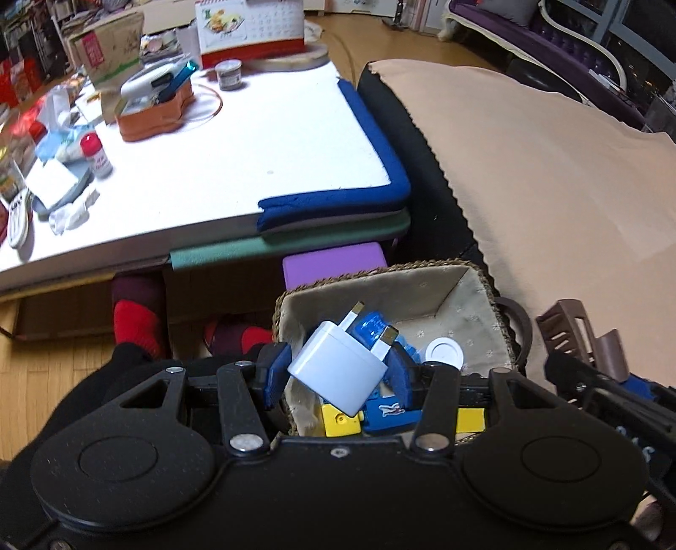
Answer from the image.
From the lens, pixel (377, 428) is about 271 mm away.
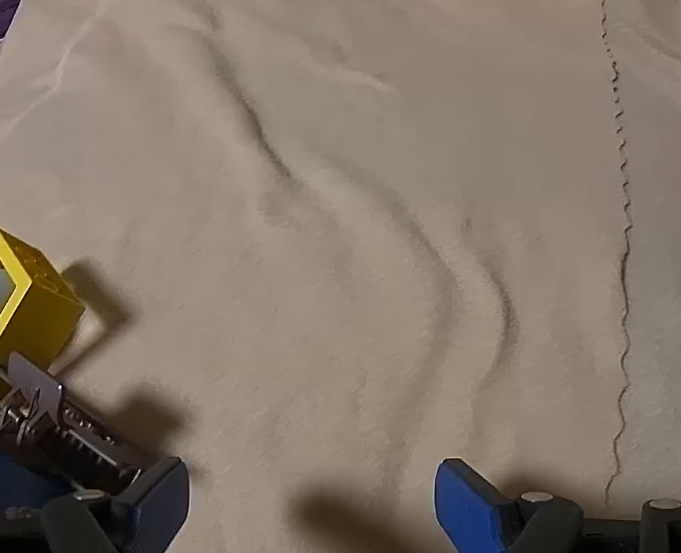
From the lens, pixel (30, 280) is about 214 mm away.
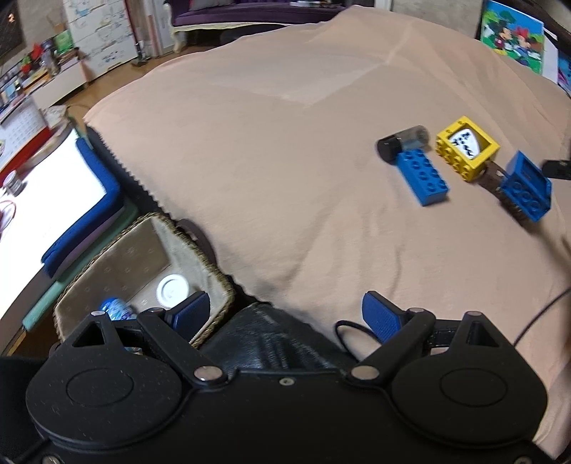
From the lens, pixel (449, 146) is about 253 mm away.
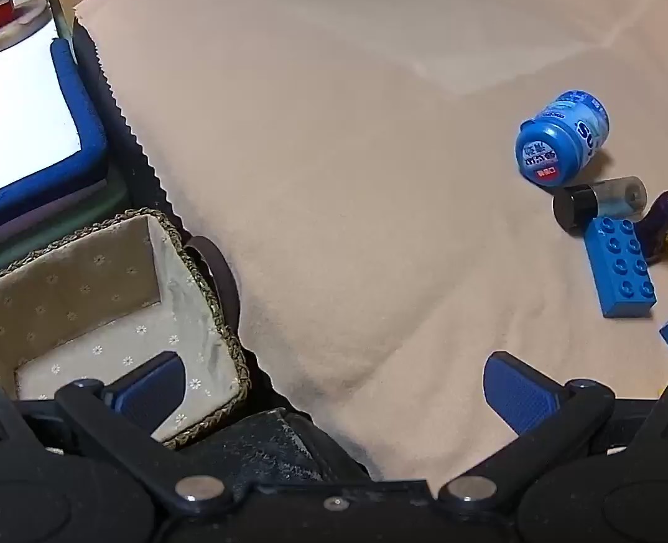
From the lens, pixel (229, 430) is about 256 mm away.
